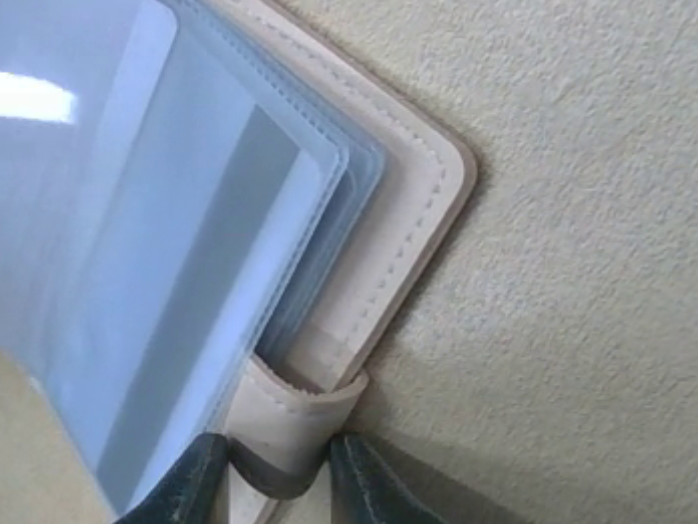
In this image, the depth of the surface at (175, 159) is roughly 15 centimetres.
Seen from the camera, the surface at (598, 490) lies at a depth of 12 centimetres.
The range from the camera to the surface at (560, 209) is 12 centimetres.
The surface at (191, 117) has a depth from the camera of 15 centimetres.
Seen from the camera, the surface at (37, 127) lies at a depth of 16 centimetres.
